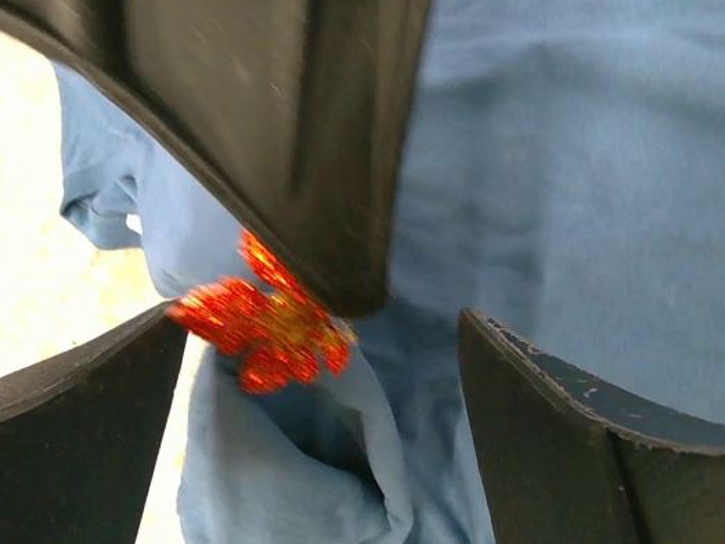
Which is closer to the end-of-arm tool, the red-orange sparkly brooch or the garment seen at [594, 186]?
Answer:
the red-orange sparkly brooch
